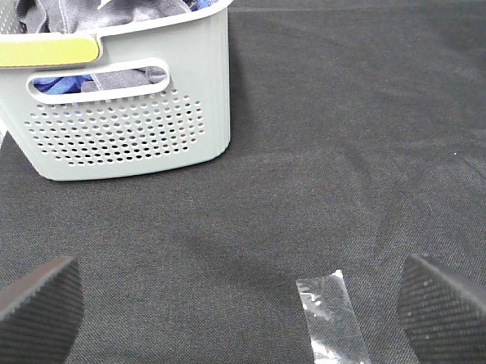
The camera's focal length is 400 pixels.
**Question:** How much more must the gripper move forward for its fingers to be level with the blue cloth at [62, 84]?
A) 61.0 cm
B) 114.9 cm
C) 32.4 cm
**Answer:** C) 32.4 cm

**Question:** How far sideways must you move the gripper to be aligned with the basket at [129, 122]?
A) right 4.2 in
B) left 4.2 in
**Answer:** B) left 4.2 in

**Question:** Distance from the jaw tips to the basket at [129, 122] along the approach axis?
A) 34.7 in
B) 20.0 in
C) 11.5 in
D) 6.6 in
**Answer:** C) 11.5 in

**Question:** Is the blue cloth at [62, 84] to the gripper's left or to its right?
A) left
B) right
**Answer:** A) left

